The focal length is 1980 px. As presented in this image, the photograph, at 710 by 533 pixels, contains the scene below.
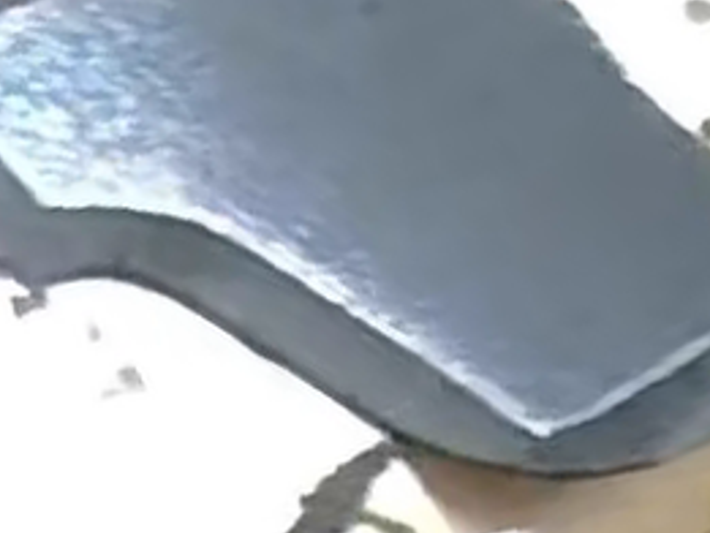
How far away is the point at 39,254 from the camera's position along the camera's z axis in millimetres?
247

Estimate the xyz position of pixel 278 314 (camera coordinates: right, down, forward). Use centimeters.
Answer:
(-0.9, 0.6, 24.3)

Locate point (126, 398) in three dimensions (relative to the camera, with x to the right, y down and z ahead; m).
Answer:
(-0.027, 0.016, 0.236)

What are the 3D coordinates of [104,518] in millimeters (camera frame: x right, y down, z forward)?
(-28, 28, 225)

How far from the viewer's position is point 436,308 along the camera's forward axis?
0.243 meters

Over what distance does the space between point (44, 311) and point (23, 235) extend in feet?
0.037

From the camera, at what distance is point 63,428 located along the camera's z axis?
23.3cm

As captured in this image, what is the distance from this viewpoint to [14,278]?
245 mm

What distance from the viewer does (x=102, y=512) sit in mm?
226

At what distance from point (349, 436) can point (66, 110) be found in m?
0.059

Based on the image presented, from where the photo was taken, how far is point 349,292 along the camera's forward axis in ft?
0.802

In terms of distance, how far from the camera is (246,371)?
238mm

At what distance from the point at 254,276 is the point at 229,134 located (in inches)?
0.86

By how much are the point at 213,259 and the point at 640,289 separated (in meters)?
0.053

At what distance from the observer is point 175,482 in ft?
0.750

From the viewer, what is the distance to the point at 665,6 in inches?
11.09
